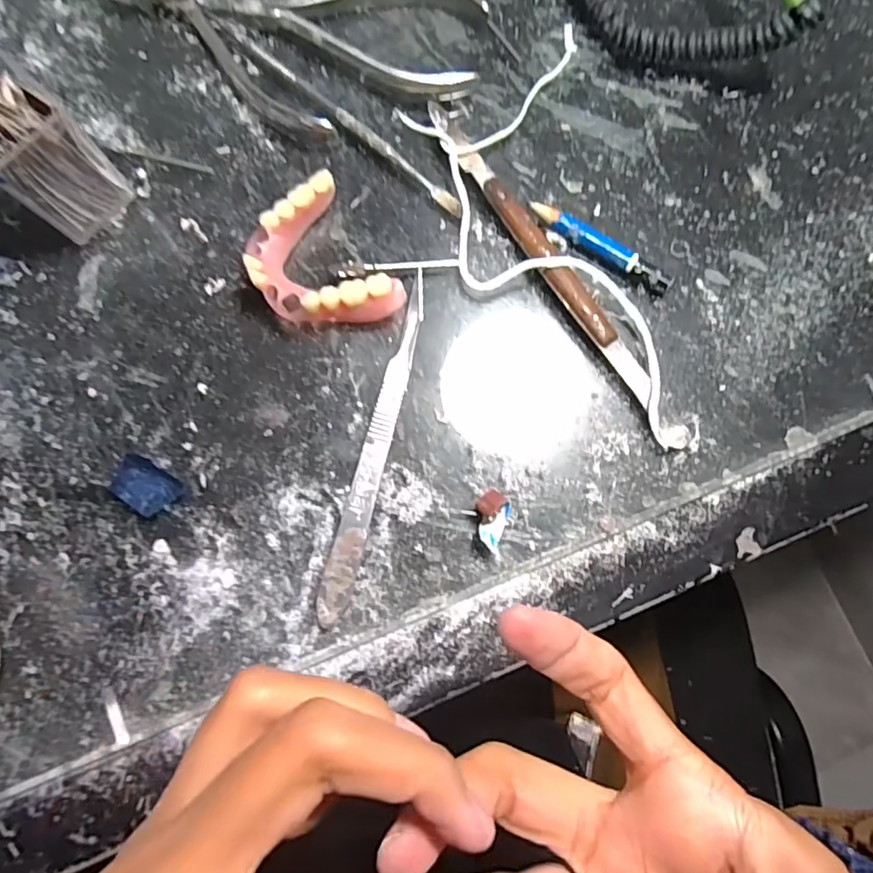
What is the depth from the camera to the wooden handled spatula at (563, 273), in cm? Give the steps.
Edges: (427, 109), (692, 439)
True size parallel to the image plane ≈ 17.4 cm
Size in pixels = √((692 − 427)² + (439 − 109)²) = 423 px
Focal length ≈ 560 px
Distance = focal length × true size ÷ size in pixels = 560 × 17.4 ÷ 423 = 23.0 cm
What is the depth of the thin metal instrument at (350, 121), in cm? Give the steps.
Edges: (219, 23), (461, 212)
True size parallel to the image plane ≈ 13.1 cm
Size in pixels = √((461 − 219)² + (212 − 23)²) = 307 px
Distance = focal length × true size ÷ size in pixels = 560 × 13.1 ÷ 307 = 23.9 cm
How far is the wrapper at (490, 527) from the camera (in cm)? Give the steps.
Edges: (490, 489), (497, 558)
True size parallel to the image plane ≈ 2.6 cm
Size in pixels = √((497 − 490)² + (558 − 489)²) = 69 px
Distance = focal length × true size ÷ size in pixels = 560 × 2.6 ÷ 69 = 21.1 cm
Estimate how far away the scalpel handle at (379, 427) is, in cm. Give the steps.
Edges: (422, 281), (324, 630)
True size parallel to the image plane ≈ 14.1 cm
Size in pixels = √((422 − 324)² + (630 − 281)²) = 362 px
Distance = focal length × true size ÷ size in pixels = 560 × 14.1 ÷ 362 = 21.8 cm
